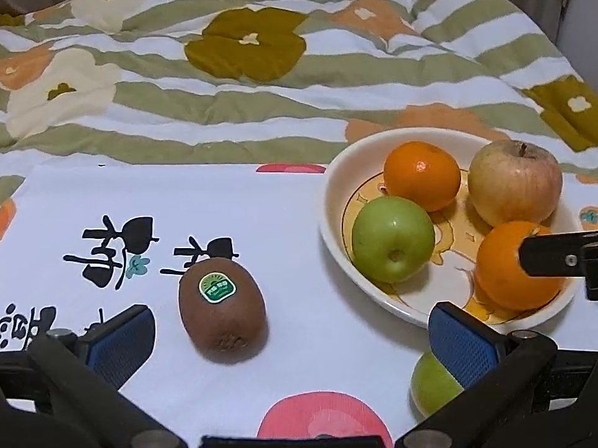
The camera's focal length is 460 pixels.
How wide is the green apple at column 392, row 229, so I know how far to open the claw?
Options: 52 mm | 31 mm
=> 52 mm
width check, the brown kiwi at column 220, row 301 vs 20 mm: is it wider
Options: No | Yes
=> Yes
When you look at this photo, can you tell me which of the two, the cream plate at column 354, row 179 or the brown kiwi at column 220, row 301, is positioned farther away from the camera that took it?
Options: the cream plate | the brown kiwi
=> the cream plate
